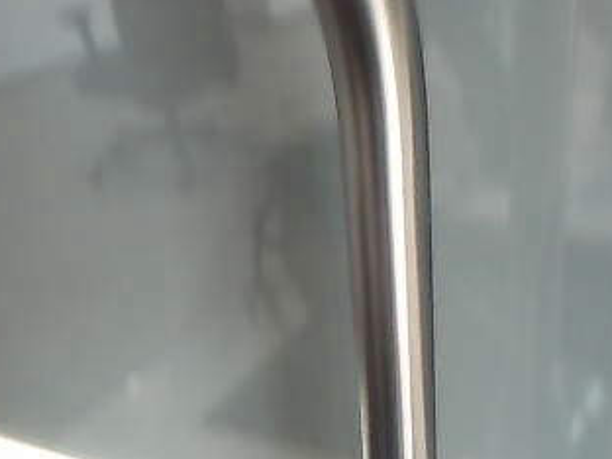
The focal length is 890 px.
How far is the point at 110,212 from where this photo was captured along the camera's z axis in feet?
1.34

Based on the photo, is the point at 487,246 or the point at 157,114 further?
the point at 157,114

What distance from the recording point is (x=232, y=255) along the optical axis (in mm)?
382

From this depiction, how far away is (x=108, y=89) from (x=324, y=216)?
0.346 feet

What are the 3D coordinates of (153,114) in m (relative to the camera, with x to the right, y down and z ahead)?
(-0.061, -0.046, 0.374)

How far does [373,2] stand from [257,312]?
0.644 feet

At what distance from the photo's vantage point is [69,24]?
378mm

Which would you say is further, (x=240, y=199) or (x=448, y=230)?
(x=240, y=199)

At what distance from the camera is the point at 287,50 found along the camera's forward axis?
330 mm

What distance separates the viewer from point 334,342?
1.223 ft

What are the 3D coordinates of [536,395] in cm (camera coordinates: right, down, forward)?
(8.8, 6.3, 33.2)

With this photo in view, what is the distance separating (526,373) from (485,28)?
0.13m

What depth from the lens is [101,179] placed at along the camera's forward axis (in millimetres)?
404

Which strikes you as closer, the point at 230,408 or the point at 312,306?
the point at 312,306

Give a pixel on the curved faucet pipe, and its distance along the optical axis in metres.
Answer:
(391, 328), 0.256 metres

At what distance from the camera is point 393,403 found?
0.27 metres

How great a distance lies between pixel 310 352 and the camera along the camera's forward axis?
381 mm

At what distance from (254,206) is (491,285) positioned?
0.337 feet
